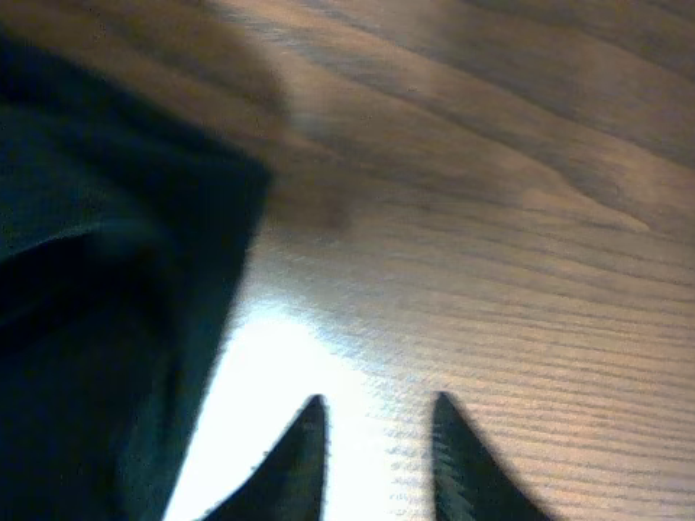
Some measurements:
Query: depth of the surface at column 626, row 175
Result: Roughly 14.3 centimeters
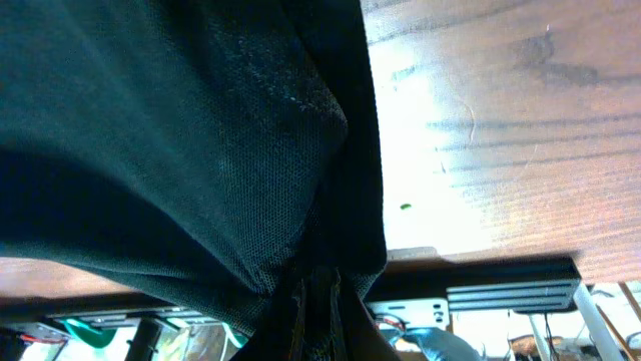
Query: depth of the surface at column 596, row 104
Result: Roughly 16.2 centimeters
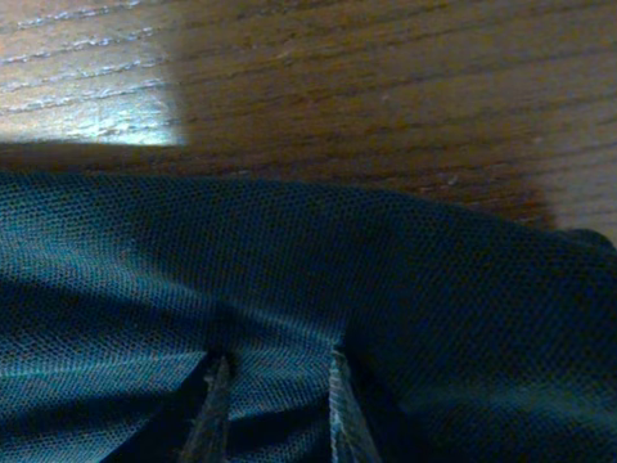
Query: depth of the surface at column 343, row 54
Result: Roughly 6.8 centimeters
